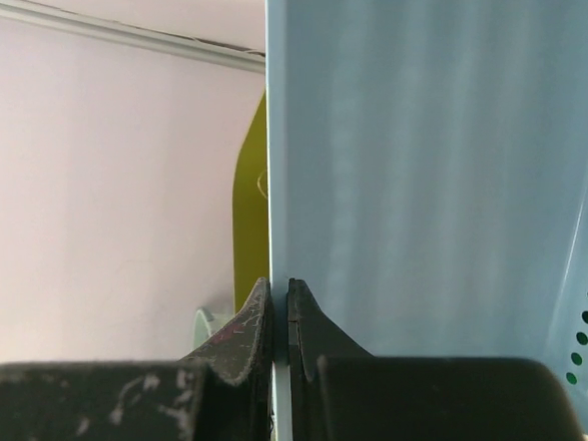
**Question:** What's the depth of the spot at [276, 283] in this frame? Use centimeters.
**Answer:** 13.2 cm.

**Question:** What's the depth of the spot at [438, 327] in this frame? Use centimeters.
**Answer:** 24.2 cm.

**Question:** What's the depth of the spot at [574, 18] in this frame? Use centimeters.
**Answer:** 21.7 cm.

**Question:** What's the depth of the spot at [197, 292] in this frame? Use centimeters.
**Answer:** 92.5 cm.

**Question:** What's the depth of the spot at [496, 31] in this frame? Use centimeters.
**Answer:** 21.4 cm.

**Question:** What's the depth of the spot at [20, 74] in this frame? Use centimeters.
**Answer:** 72.9 cm.

